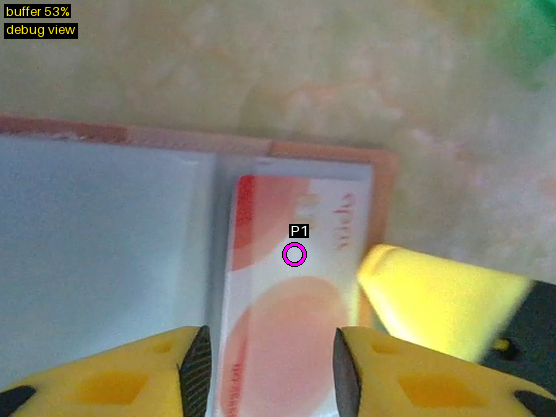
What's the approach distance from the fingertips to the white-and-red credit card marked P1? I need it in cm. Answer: 3.7 centimetres
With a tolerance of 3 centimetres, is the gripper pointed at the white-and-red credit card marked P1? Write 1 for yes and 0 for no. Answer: 1
